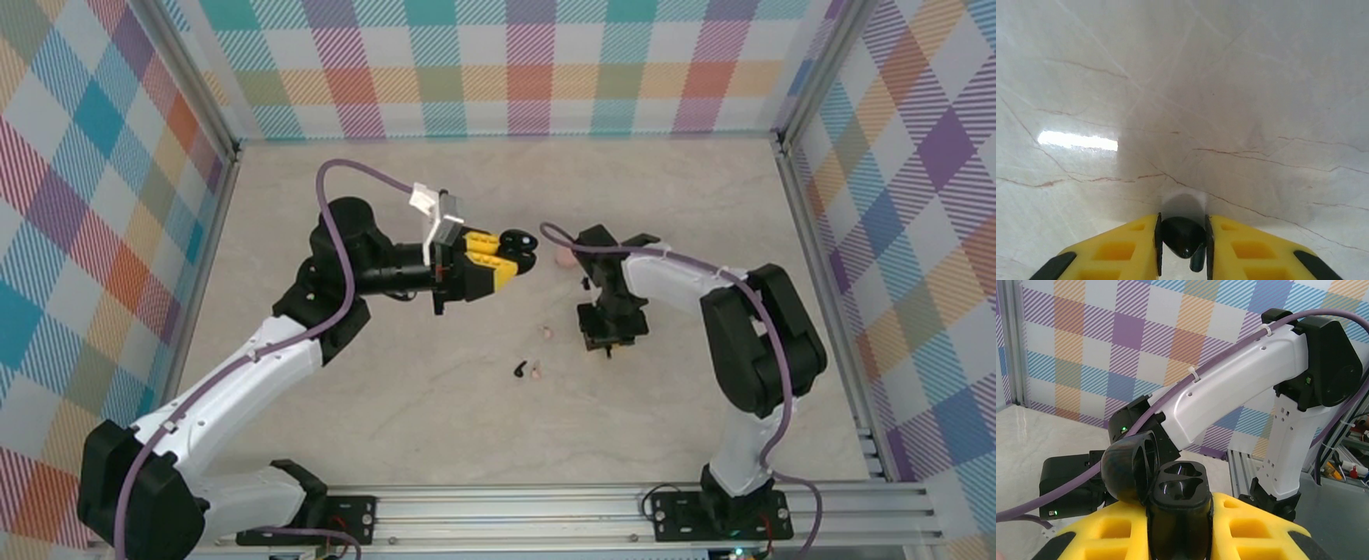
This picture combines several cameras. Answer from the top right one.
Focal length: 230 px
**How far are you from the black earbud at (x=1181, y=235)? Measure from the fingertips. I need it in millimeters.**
roughly 6 millimeters

